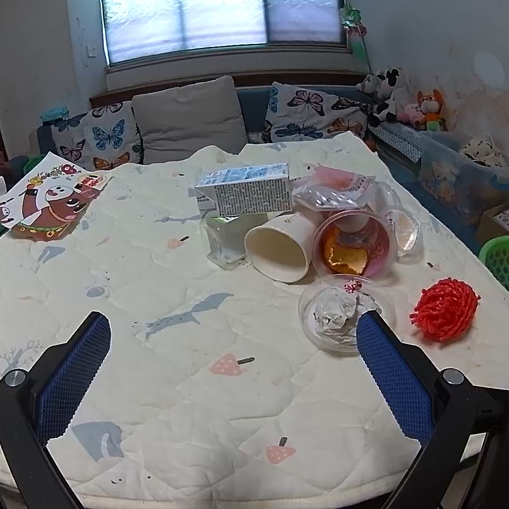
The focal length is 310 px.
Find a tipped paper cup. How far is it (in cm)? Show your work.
Location: (277, 244)
Edge pixels: (270, 279), (287, 213)
Span in the image = √((287 - 270)² + (279 - 213)²) = 68 px
Physical span ≈ 7.6 cm
Depth = focal length × physical span / span in the image = 310 × 7.6 / 68 = 34.6 cm
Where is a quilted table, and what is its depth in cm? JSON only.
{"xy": [143, 278], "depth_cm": 35.3}
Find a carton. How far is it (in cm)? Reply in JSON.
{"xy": [244, 189], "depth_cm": 32.8}
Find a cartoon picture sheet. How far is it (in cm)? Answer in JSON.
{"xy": [54, 201], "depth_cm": 52.9}
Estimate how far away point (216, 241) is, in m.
0.354
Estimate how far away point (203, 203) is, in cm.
34.4
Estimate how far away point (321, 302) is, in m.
0.231
